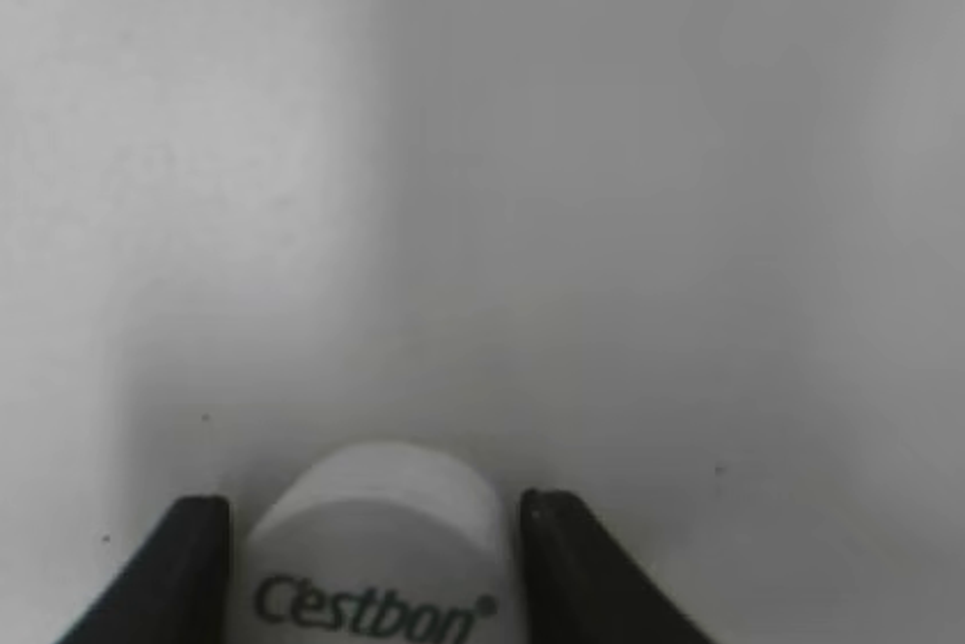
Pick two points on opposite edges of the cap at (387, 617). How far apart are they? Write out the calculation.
Real size ≈ 2.9 cm
Endpoints: (228, 617), (526, 617)
Size in pixels = 526 - 228 = 298 px
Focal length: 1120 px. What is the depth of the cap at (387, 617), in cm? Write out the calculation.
Depth = focal length * real size / size in pixels = 1120 * 2.9 / 298 = 10.9 cm
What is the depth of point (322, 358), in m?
0.119
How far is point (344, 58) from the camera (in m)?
0.112
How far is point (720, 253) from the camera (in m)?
0.114
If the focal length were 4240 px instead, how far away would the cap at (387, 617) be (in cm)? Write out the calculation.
Depth = focal length * real size / size in pixels = 4240 * 2.9 / 298 = 41.3 cm
